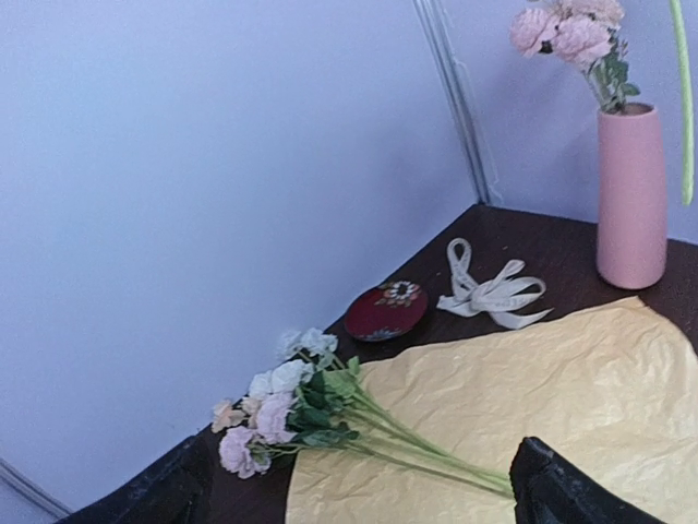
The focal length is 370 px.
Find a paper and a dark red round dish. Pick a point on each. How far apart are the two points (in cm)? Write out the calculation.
Paper: pixel (600, 381), depth ≈ 37.5 cm
Dark red round dish: pixel (390, 308), depth ≈ 66.7 cm
Gap in the image plane ≈ 25.1 cm
Depth gap = 66.7 - 37.5 = 29.2 cm
Total distance = sqrt(gap in the image plane^2 + depth gap^2) = sqrt(25.1^2 + 29.2^2) = 38.5 cm
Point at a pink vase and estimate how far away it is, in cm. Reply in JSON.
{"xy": [630, 248], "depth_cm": 43.4}
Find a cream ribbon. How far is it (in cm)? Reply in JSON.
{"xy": [495, 297], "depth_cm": 55.6}
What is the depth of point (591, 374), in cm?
38.7
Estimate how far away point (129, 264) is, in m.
0.478
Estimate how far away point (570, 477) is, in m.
0.066
